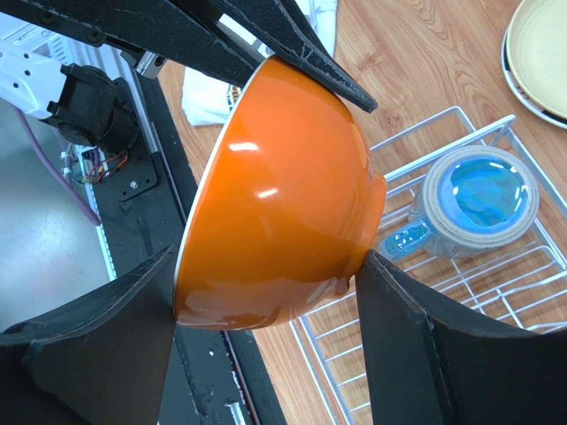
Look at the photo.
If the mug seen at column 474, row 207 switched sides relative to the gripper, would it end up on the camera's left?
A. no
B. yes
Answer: B
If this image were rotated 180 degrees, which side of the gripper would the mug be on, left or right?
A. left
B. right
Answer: A
